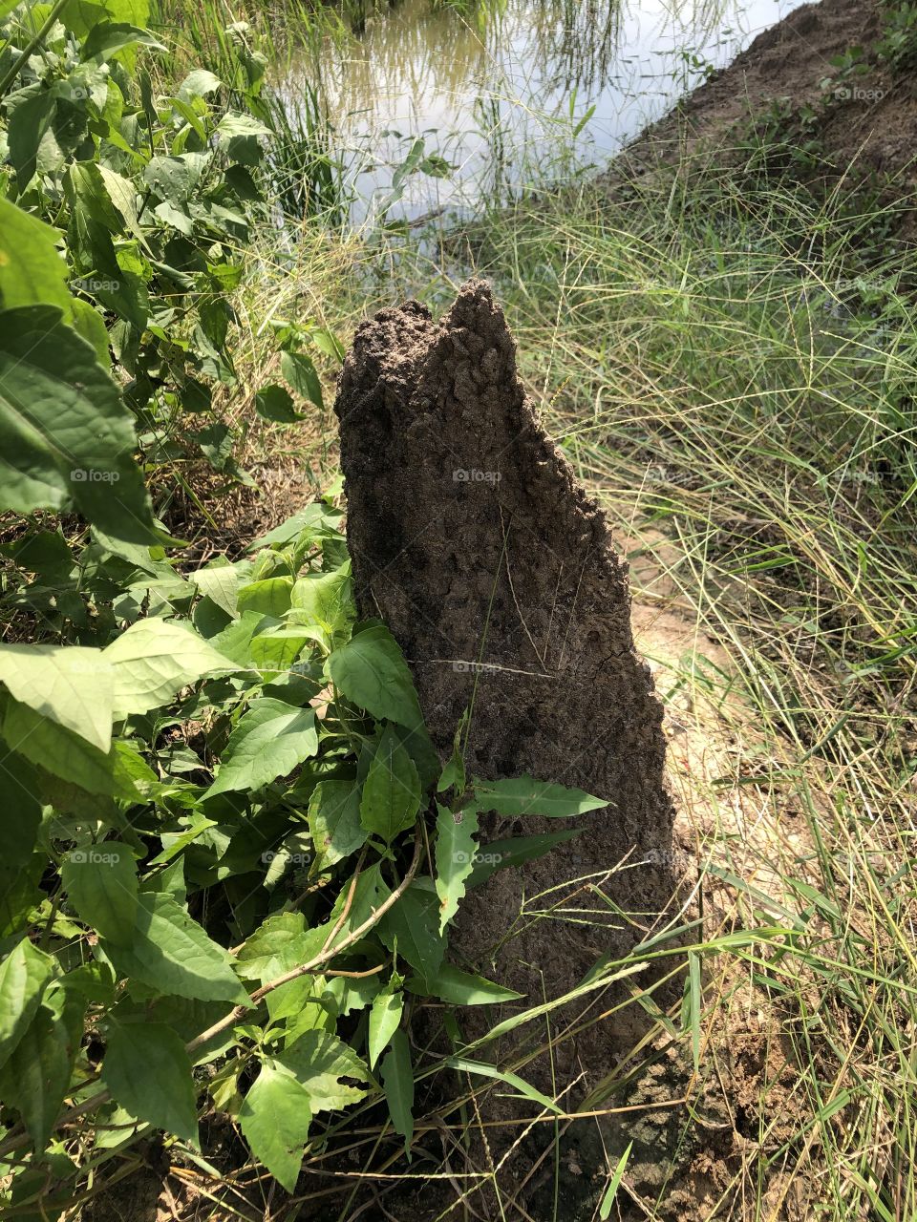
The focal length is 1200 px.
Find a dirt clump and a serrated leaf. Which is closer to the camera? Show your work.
Dirt clump: at (506, 636), depth ≈ 73.7 cm
Serrated leaf: at (175, 954), depth ≈ 59.4 cm
Depths: 59.4 < 73.7
Closer to the camera: serrated leaf
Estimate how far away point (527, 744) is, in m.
0.737
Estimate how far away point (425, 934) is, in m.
0.667
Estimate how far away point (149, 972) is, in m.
0.588
